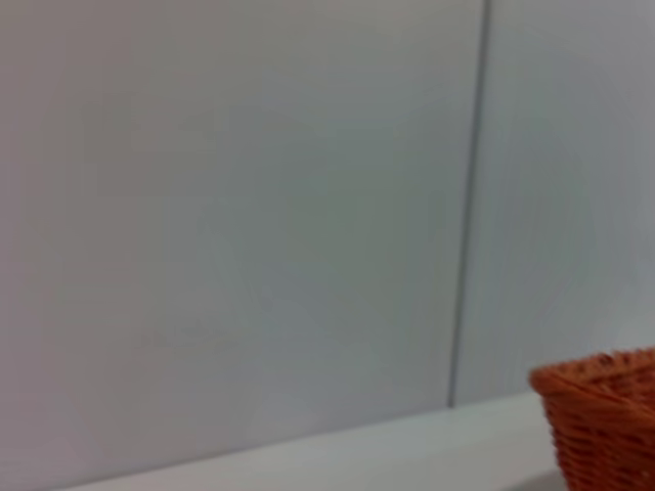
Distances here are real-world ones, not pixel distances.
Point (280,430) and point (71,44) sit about 330 mm from each other.
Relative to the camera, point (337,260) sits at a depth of 513 mm.
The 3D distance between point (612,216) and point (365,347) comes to 299 mm.
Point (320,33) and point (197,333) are 243 mm apart.
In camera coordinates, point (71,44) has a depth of 392 mm.
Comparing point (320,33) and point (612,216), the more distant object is point (612,216).
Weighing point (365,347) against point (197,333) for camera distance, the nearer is point (197,333).
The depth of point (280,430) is 519 mm.
